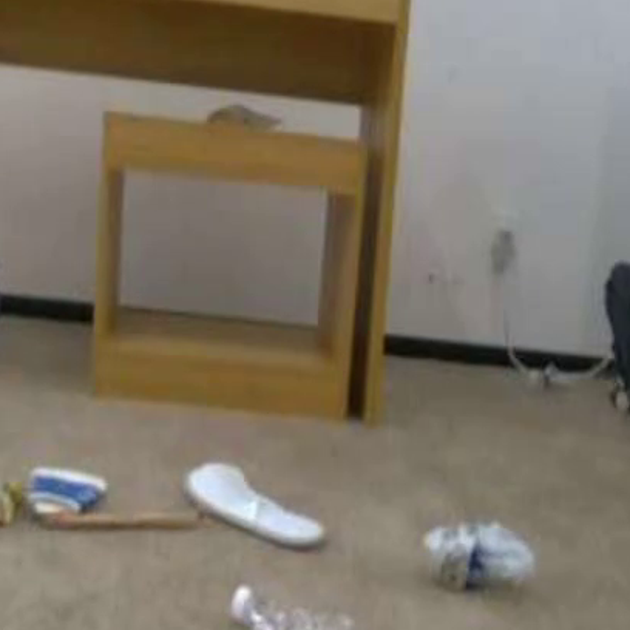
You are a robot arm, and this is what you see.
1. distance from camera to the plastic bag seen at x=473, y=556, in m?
1.054
